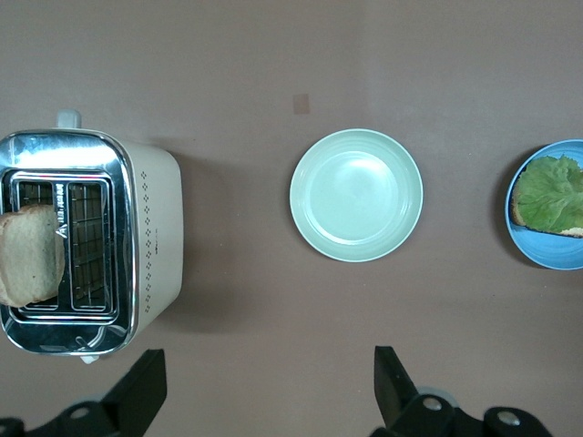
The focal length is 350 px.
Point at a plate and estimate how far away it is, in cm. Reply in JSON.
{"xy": [357, 187], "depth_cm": 54.3}
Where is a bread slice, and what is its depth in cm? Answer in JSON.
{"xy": [31, 248], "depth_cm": 36.3}
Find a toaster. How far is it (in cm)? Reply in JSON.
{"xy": [114, 191], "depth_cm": 37.1}
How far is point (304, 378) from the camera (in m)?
0.581
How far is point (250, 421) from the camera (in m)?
0.589
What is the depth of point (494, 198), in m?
0.552
